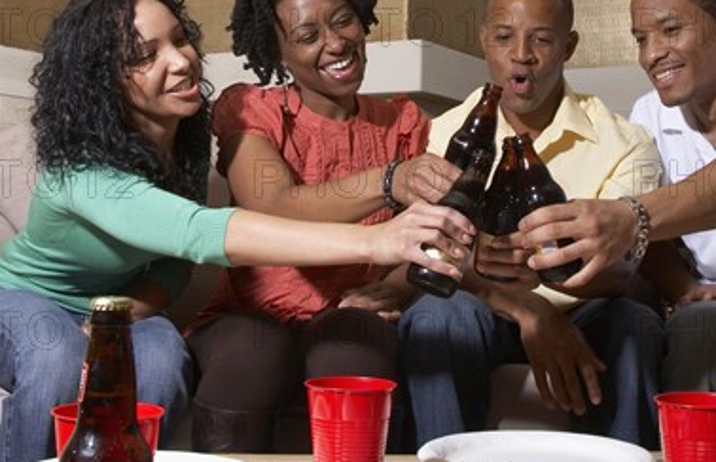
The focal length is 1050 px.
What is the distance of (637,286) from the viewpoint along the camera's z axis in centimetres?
199

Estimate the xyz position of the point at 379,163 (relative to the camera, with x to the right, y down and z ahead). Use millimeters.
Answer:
(43, -132, 2050)

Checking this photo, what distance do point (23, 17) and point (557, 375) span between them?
2.17 m

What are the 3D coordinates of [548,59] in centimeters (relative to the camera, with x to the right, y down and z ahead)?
(36, -33, 196)

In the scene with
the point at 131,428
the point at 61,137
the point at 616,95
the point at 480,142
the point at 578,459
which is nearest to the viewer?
the point at 131,428

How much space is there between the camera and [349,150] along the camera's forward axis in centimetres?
204

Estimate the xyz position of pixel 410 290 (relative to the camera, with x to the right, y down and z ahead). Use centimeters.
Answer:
(10, 11, 196)

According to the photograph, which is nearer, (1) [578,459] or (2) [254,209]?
(1) [578,459]

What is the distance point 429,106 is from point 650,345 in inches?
55.6

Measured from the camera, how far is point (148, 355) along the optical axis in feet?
5.76

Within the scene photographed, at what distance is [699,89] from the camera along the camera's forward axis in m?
1.93

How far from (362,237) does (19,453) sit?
2.16 ft

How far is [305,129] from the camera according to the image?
205 centimetres

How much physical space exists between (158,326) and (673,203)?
0.89 metres

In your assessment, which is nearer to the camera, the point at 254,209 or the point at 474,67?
the point at 254,209

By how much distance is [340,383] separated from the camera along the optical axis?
1.01 meters

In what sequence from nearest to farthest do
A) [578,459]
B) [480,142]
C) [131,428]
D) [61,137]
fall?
[131,428] < [578,459] < [480,142] < [61,137]

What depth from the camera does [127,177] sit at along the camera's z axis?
5.66 ft

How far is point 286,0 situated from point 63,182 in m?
0.58

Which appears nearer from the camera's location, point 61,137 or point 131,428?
point 131,428

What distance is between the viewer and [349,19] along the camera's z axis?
2048 mm

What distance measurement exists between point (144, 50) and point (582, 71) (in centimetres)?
158

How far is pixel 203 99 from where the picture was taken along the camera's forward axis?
80.4 inches
